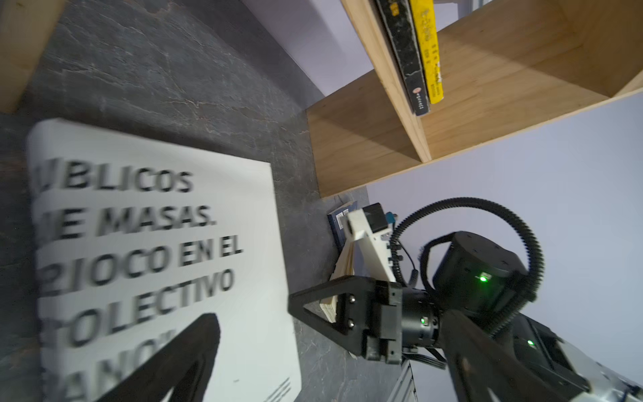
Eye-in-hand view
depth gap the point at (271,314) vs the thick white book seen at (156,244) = 6.3 centimeters
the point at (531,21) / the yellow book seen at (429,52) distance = 30.3 centimeters
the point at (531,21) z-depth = 31.6 centimeters
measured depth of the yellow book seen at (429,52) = 15.6 centimeters
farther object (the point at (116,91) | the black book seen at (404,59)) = the point at (116,91)
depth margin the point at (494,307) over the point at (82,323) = 7.7 centimeters
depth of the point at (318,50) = 53.8 centimeters
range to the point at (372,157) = 41.1 centimeters
